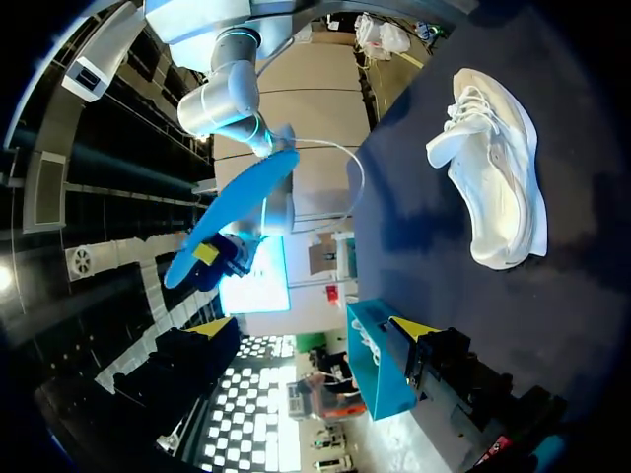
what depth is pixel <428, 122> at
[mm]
354

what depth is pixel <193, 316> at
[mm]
5002

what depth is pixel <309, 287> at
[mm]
2175

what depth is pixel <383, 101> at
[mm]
1831

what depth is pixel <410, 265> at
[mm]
537

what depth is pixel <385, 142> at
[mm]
580

